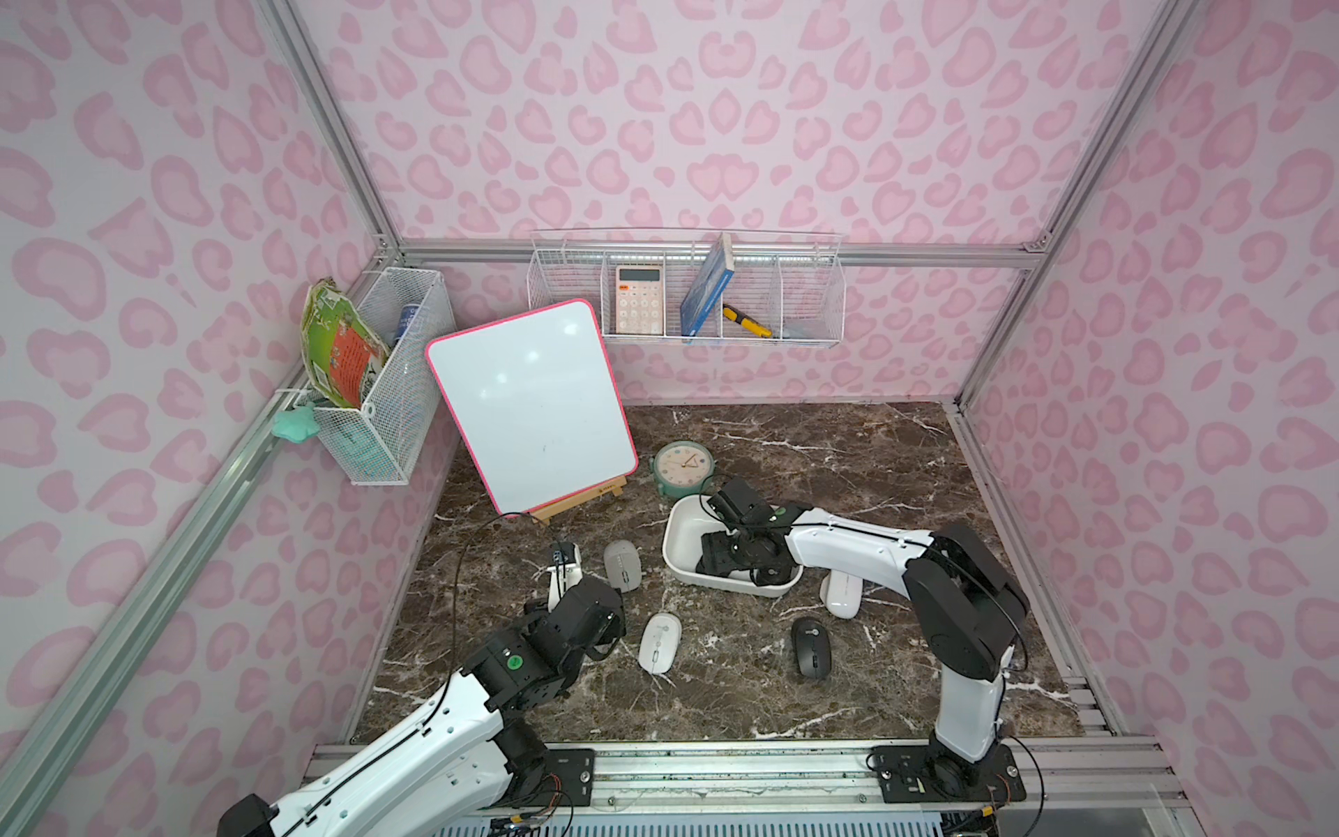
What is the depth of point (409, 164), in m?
0.861
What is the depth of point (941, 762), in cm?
66.0
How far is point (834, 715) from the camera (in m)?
0.803
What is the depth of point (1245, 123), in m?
0.646
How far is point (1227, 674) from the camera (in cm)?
67.8
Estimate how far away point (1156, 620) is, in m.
0.783
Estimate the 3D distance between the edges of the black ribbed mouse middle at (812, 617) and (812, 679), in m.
0.098
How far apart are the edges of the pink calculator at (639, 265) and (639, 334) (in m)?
0.126
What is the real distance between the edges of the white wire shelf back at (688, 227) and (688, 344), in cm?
21.7
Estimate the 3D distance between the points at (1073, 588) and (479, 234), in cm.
126.3
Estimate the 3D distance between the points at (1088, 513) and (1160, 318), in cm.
33.6
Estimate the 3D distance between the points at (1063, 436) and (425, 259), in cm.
122.7
